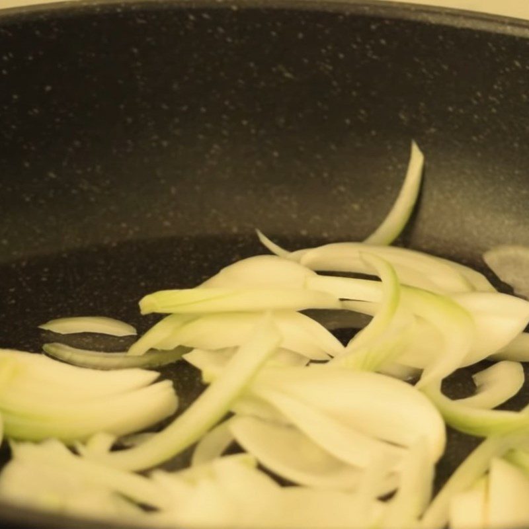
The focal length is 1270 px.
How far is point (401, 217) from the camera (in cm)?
43.8
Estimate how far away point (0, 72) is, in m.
0.417
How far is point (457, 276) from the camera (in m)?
0.407
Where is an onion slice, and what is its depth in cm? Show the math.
Location: (203, 404)
Endpoints: (126, 469), (280, 335)
Size in the image = √((280 − 126)² + (469 − 335)²) = 204 px
Real size ≈ 5.6 cm
Distance = focal length × real size ÷ size in the image = 1270 × 5.6 ÷ 204 = 34.9 cm
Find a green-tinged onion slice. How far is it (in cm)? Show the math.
Location: (235, 299)
Endpoints: (139, 301), (336, 299)
Size in the image = √((336 − 139)² + (301 − 299)²) = 197 px
Real size ≈ 5.9 cm
Distance = focal length × real size ÷ size in the image = 1270 × 5.9 ÷ 197 = 38.0 cm
